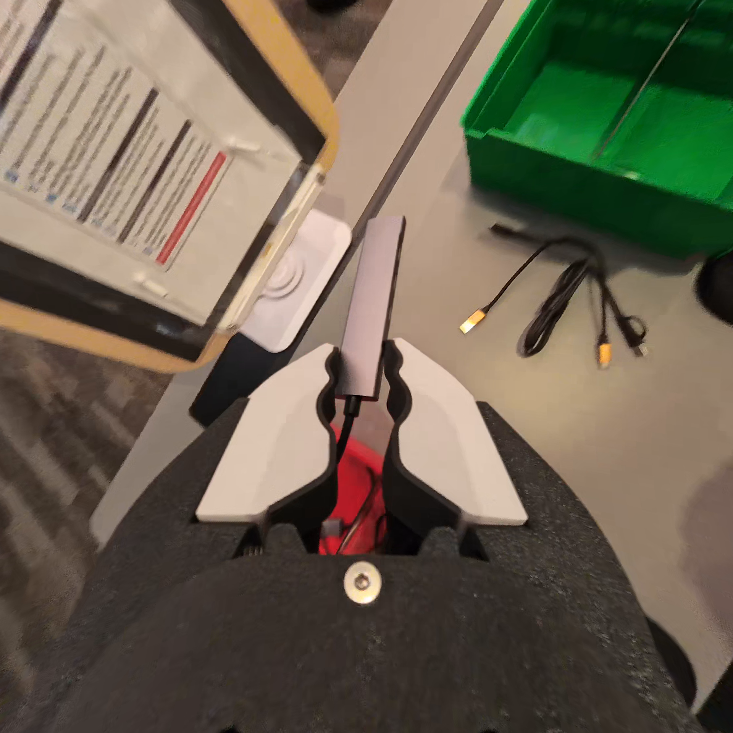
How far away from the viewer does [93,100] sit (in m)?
0.22

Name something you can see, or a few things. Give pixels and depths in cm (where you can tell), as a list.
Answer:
- desk [596, 443]: 34.7 cm
- hub [370, 301]: 15.1 cm
- cables [563, 301]

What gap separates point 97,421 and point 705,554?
2.13m

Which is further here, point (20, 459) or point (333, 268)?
point (20, 459)

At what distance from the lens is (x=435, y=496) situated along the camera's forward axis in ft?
0.22

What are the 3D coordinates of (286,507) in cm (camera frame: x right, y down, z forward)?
(-1.7, 3.0, 6.5)

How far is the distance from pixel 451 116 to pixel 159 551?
0.58 metres

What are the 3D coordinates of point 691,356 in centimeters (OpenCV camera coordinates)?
(35.1, -1.1, 33.3)

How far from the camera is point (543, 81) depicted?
415 millimetres

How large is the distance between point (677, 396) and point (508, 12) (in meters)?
0.57

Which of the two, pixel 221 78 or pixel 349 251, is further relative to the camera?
pixel 349 251

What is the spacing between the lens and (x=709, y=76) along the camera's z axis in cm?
34.3

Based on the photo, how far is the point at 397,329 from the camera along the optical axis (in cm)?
43.1

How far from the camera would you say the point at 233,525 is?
61mm

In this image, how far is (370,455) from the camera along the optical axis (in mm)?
348

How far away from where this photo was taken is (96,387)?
160.4cm

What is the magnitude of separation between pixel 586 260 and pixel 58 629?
2467 millimetres

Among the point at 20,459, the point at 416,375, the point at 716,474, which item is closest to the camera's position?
the point at 416,375
